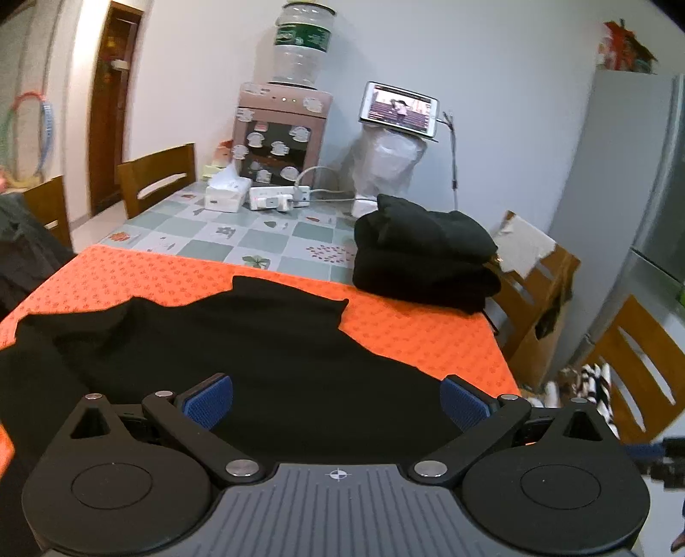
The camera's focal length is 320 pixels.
[INFO] lens-to-orange cloth at (411, 330) distance (cm): 49.6
[INFO] farther from camera (the spot at (245, 272) vs the spot at (545, 176)): spot at (545, 176)
[INFO] estimated depth of the spot at (552, 172) (cm): 114.5
[INFO] farthest of the spot at (435, 304) and the spot at (539, 163): spot at (539, 163)
